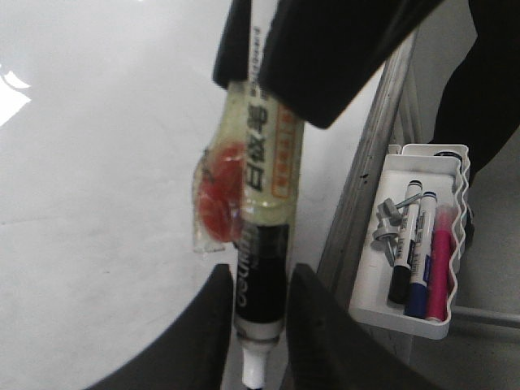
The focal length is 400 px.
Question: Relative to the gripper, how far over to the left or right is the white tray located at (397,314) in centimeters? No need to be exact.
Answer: right: 12 centimetres

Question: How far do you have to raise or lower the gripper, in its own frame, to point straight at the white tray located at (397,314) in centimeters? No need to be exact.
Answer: down: 17 centimetres

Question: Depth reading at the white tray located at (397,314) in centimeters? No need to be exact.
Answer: 36 centimetres

